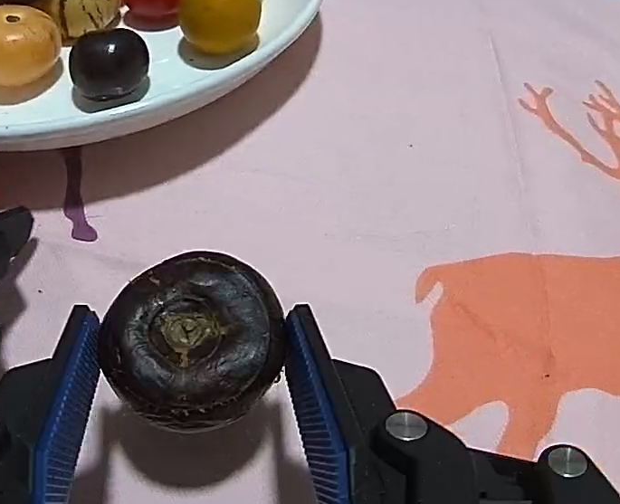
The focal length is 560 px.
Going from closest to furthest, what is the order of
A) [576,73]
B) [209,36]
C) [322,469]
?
[322,469], [209,36], [576,73]

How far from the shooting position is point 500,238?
0.201 meters

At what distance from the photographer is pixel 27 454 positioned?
0.233ft

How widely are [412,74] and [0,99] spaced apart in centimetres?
19.0

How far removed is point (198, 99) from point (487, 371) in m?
0.136

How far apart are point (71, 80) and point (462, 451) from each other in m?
0.217

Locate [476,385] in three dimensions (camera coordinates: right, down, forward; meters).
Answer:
(0.053, 0.042, 0.168)

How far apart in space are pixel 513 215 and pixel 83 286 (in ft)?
0.524

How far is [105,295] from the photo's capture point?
17.4cm

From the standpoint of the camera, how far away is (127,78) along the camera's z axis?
202 mm

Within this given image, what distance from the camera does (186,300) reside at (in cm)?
12.2

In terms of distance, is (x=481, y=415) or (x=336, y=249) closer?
(x=481, y=415)

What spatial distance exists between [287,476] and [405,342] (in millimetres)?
56

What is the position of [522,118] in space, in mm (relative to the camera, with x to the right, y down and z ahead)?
(100, -57, 239)

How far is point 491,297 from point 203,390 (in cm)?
11.3

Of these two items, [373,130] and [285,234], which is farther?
[373,130]

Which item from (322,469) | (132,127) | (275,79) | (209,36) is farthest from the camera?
(275,79)

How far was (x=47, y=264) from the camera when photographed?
0.178 meters

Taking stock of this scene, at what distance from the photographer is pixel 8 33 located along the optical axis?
0.195 meters

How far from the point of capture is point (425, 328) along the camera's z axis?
17.8cm

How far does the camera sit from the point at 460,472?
0.075 m

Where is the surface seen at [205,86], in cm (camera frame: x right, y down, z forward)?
(-3.5, -5.7, 18.5)

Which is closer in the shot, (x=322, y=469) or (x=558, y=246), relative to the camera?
(x=322, y=469)
